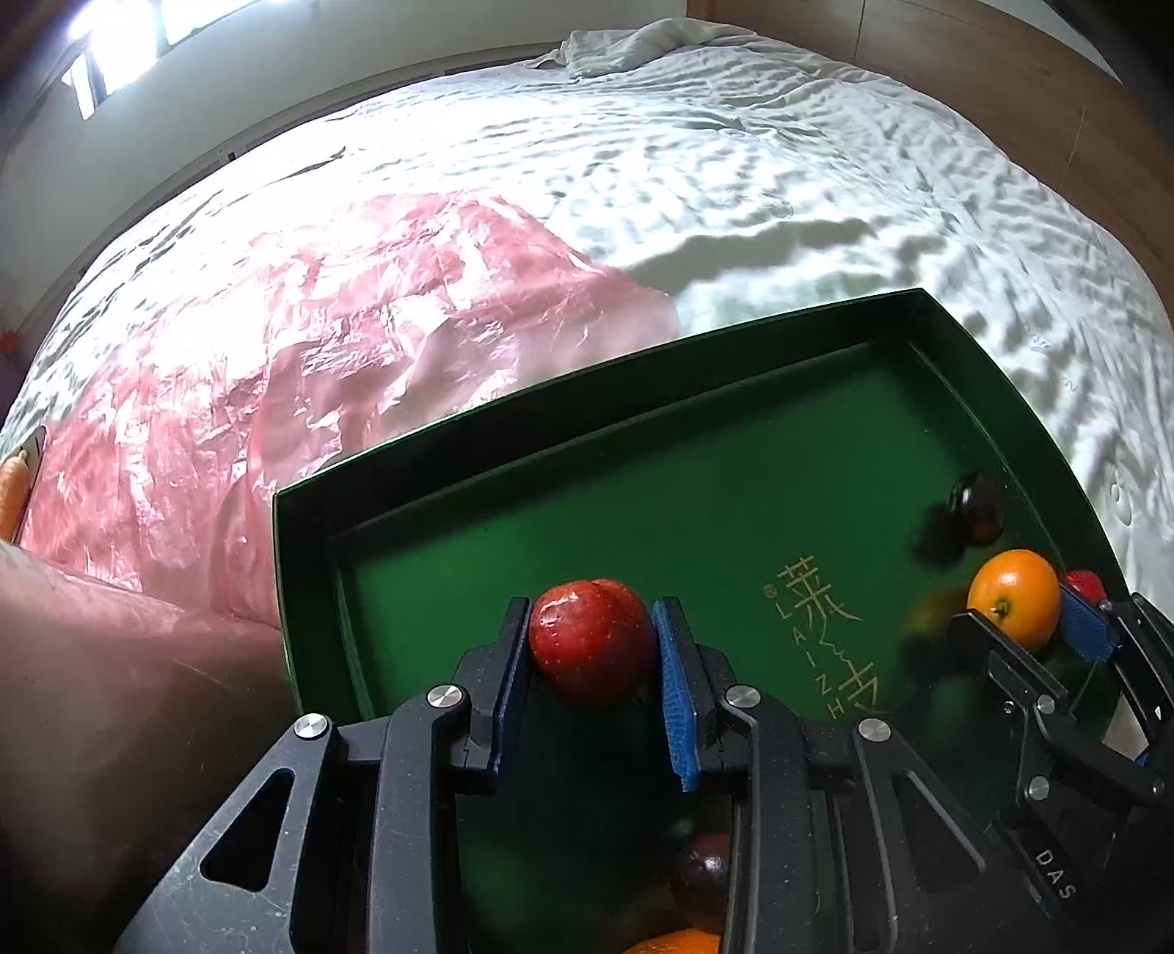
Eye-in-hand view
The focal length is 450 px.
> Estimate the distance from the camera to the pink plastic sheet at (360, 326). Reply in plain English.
The camera sees the pink plastic sheet at (360, 326) at a depth of 176mm.
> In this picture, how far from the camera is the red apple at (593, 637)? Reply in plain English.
The camera is separated from the red apple at (593, 637) by 97mm.
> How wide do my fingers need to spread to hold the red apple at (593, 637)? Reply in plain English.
To fit around the red apple at (593, 637), the fingers should spread 29mm.
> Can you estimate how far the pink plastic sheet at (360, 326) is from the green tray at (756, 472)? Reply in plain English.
The straight-line distance between the green tray at (756, 472) and the pink plastic sheet at (360, 326) is 179mm.
